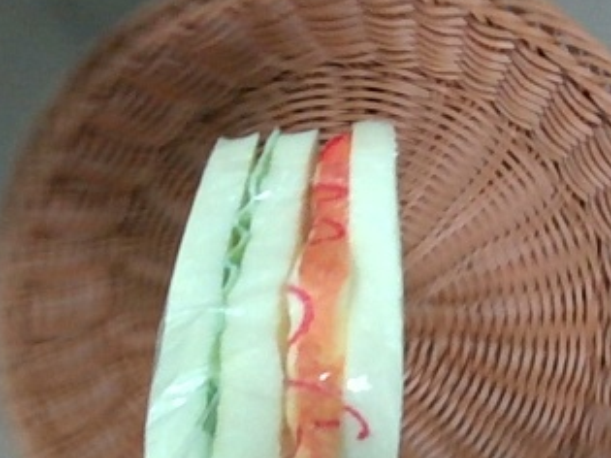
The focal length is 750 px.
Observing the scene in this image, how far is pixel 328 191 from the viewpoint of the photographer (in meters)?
0.153

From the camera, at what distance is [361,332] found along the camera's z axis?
135 millimetres

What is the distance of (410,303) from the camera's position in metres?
0.321

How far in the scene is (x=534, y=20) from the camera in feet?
0.853

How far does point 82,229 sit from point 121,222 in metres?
0.017

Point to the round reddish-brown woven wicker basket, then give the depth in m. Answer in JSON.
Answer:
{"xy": [551, 294], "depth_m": 0.306}

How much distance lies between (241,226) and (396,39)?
168 mm

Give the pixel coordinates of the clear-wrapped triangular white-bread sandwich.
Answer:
[284,431]

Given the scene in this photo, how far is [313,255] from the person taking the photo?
14.3 cm

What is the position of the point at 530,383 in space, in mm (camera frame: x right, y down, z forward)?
(96, 66, 312)

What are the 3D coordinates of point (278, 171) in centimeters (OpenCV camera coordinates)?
(-0.5, -1.2, 15.8)

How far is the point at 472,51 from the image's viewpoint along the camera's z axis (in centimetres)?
28.4

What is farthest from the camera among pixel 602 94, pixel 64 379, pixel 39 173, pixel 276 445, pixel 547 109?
pixel 64 379

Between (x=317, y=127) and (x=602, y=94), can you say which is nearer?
(x=602, y=94)

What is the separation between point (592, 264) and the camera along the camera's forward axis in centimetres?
30.2

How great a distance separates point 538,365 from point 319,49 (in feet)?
0.524

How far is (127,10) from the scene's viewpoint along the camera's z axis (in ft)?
1.138

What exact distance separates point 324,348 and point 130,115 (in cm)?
20.6

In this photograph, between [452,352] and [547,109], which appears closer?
[547,109]
